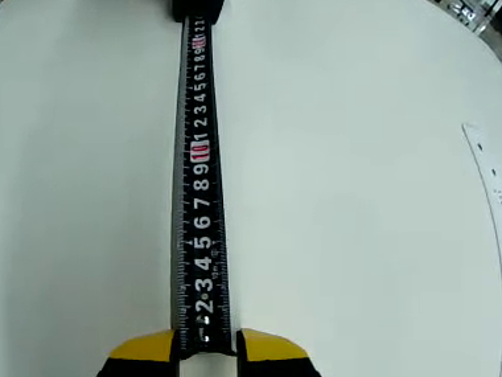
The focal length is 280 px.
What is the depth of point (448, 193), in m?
0.180
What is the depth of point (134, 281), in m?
0.134
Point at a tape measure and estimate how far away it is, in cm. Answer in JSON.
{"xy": [200, 253], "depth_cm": 13.0}
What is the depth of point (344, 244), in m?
0.153
